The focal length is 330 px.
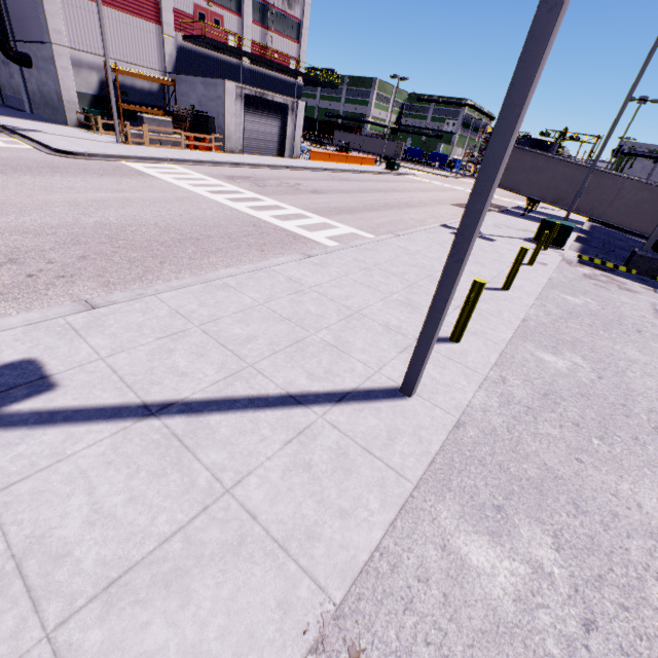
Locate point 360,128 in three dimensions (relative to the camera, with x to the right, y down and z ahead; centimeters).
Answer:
(732, -4689, 7675)

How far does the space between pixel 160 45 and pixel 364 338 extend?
35.1 m

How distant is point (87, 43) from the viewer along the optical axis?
23812mm

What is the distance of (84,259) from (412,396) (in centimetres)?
717

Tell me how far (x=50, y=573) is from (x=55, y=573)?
0.03 metres

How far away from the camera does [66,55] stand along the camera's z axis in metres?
23.1

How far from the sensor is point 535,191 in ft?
74.9

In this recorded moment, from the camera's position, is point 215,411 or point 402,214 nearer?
point 215,411

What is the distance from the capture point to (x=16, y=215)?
8.45m

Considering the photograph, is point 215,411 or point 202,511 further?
point 215,411

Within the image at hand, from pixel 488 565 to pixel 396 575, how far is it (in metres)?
0.87

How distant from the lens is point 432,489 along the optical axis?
136 inches

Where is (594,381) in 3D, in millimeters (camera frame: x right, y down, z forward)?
(4736, 944, 5863)

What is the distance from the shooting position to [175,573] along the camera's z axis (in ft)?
7.72

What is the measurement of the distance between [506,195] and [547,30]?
4599 cm

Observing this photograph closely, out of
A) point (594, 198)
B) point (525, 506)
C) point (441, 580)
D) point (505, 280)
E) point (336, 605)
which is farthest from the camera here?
point (594, 198)

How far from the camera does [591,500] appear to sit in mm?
3668

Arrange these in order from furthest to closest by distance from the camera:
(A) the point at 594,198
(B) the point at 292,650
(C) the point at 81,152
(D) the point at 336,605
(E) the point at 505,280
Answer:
(A) the point at 594,198 > (C) the point at 81,152 > (E) the point at 505,280 > (D) the point at 336,605 > (B) the point at 292,650

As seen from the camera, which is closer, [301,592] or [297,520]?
[301,592]

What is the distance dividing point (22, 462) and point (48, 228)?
24.9 ft

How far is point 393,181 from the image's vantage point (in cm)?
3288

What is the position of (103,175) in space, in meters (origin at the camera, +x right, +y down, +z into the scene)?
(-9.61, -6.54, 14.01)

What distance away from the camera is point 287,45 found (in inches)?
1409
